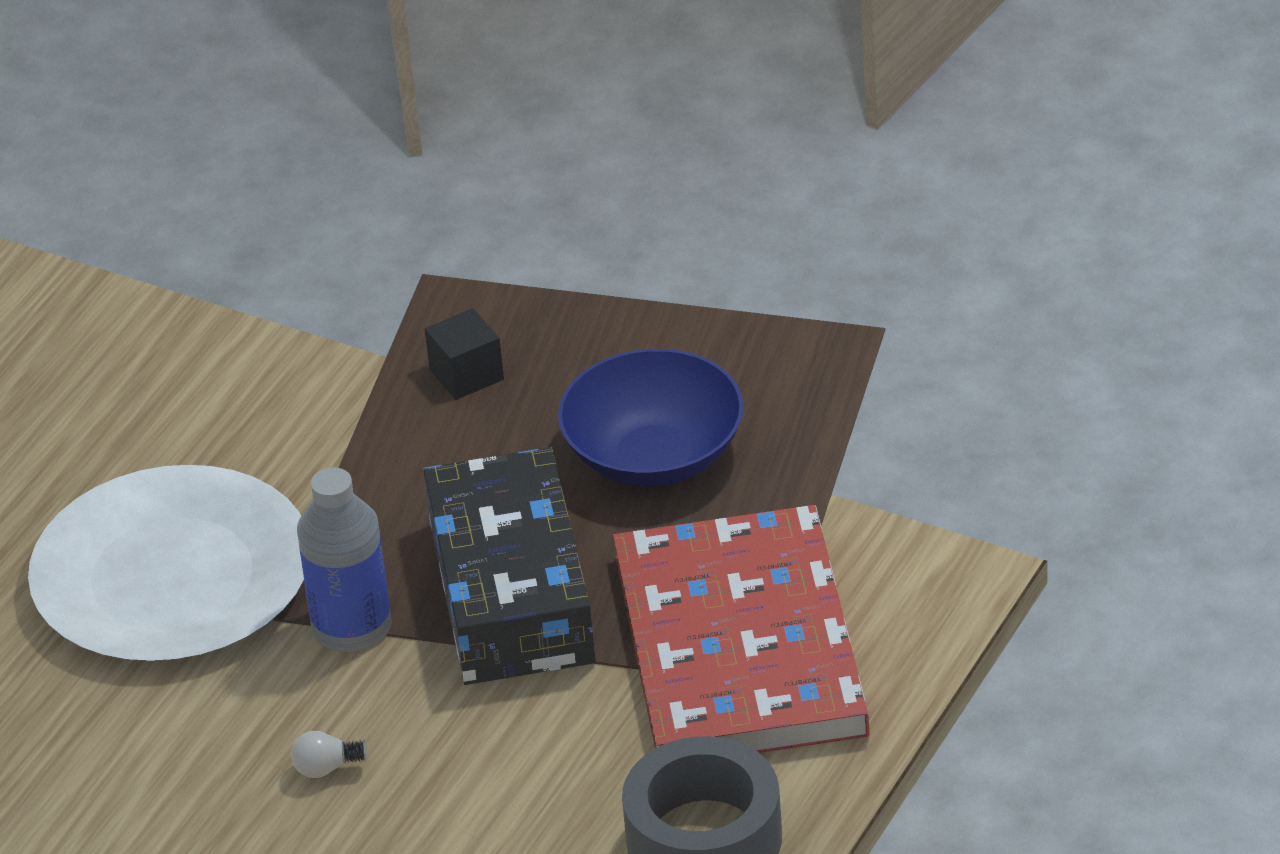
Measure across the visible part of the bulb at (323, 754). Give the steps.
Actual size ≈ 5.5 cm
Endpoints: (291, 754), (366, 754)
Size in the image = 366 - 291 = 75 px
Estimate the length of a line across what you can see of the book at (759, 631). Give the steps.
Actual size ≈ 15.8 cm
Endpoints: (636, 657), (842, 614)
Size in the image = √((842 - 636)² + (657 - 614)²) = 210 px
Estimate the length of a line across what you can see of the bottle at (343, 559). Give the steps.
Actual size ≈ 5.9 cm
Endpoints: (302, 565), (382, 554)
Size in the image = √((382 - 302)² + (565 - 554)²) = 81 px
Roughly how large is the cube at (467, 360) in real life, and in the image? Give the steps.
Actual size ≈ 6.1 cm
Endpoints: (449, 318), (479, 389)
Size in the image = √((479 - 449)² + (389 - 318)²) = 77 px
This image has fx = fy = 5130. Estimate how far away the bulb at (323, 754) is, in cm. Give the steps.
Distance = focal length × actual size / size in the image = 5130 × 5.5 / 75 = 376.2 cm
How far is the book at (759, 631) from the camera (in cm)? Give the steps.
Distance = focal length × actual size / size in the image = 5130 × 15.8 / 210 = 386.0 cm
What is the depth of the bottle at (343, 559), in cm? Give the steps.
Distance = focal length × actual size / size in the image = 5130 × 5.9 / 81 = 373.7 cm
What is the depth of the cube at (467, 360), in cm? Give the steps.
Distance = focal length × actual size / size in the image = 5130 × 6.1 / 77 = 406.4 cm
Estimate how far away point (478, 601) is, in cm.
379.5
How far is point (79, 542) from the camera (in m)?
3.945
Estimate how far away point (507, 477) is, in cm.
389.4
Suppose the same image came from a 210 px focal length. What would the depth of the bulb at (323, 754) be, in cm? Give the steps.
Distance = focal length × actual size / size in the image = 210 × 5.5 / 75 = 15.4 cm
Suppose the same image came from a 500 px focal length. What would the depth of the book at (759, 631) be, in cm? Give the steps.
Distance = focal length × actual size / size in the image = 500 × 15.8 / 210 = 37.6 cm
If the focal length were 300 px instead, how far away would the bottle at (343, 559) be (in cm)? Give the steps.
Distance = focal length × actual size / size in the image = 300 × 5.9 / 81 = 21.9 cm
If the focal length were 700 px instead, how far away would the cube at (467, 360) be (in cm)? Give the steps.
Distance = focal length × actual size / size in the image = 700 × 6.1 / 77 = 55.5 cm
